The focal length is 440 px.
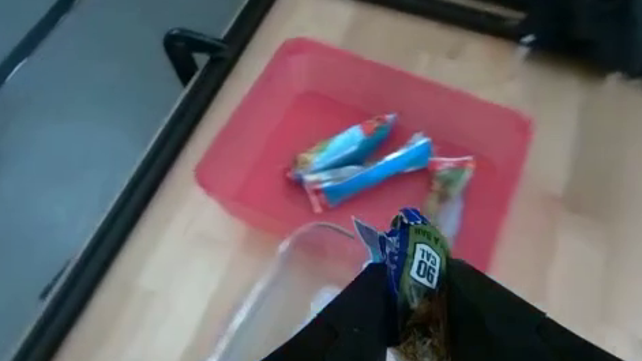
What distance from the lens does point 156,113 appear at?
1522 mm

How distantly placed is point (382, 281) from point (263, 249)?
0.34 metres

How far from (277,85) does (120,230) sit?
0.658 ft

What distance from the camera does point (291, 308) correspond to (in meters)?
0.39

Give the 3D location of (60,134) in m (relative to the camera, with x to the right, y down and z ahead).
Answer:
(-0.834, -0.147, 1.498)

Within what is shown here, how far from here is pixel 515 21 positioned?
522 millimetres

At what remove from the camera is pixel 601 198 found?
423 mm

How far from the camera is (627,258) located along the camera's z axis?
393 millimetres

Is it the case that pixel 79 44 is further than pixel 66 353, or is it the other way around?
pixel 79 44

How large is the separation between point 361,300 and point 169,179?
1.338 feet

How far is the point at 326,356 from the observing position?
5.9cm

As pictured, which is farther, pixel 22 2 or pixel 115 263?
pixel 22 2

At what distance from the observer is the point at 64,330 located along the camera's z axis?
0.38 meters

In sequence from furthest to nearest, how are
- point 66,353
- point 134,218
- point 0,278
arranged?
point 0,278, point 134,218, point 66,353

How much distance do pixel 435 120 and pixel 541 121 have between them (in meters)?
0.13

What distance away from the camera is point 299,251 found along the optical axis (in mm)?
411

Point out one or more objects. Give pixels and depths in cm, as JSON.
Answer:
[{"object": "brown granola bar", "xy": [421, 296], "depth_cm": 9.0}]

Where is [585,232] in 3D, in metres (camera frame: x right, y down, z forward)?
(0.259, 0.050, 0.408)
